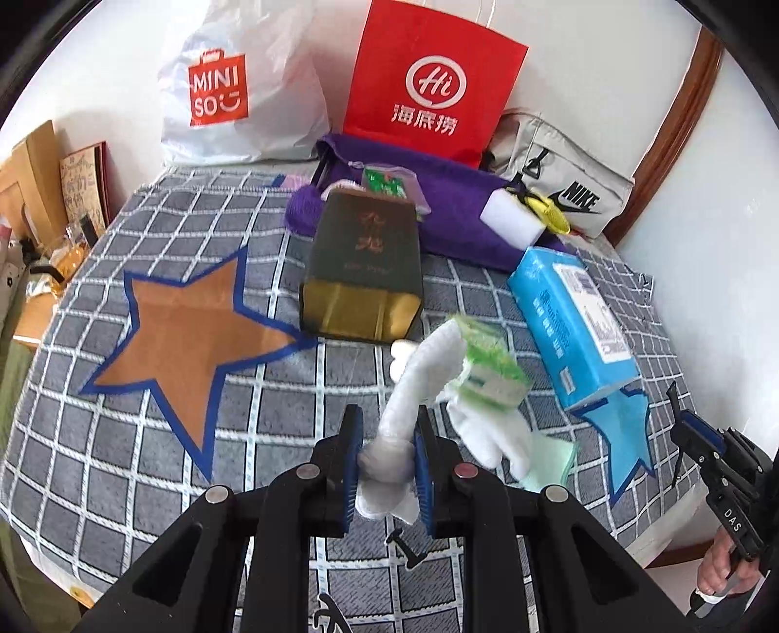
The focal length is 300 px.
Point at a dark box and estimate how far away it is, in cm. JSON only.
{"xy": [361, 288], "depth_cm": 17.9}
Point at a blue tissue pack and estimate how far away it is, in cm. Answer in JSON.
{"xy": [588, 359], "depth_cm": 20.7}
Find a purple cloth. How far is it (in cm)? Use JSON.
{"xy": [455, 190], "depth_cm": 40.4}
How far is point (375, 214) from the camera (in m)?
0.221
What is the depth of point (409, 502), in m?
0.103
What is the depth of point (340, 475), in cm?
7.4
